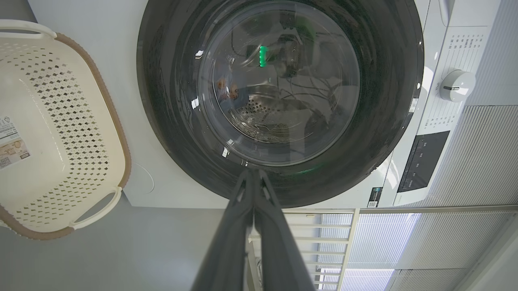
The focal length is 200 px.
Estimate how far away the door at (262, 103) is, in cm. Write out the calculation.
Physical span ≈ 43.1 cm
Endpoints: (143, 103), (412, 103)
Span in the image = 412 - 143 = 269 px
Distance = focal length × physical span / span in the image = 200 × 43.1 / 269 = 32.0 cm
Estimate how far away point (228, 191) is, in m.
0.404
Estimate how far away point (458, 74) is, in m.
0.298
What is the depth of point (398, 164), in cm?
38.5
